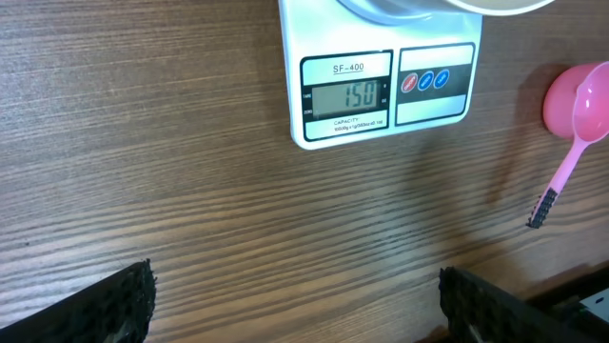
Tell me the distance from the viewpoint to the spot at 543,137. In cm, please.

31.4 cm from the camera.

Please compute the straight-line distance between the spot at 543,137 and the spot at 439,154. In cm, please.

Somewhere around 13.4 cm.

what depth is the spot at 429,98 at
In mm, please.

234 mm from the camera.

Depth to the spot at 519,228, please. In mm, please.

Around 340 mm.

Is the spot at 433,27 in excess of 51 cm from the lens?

No.

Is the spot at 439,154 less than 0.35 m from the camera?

Yes.

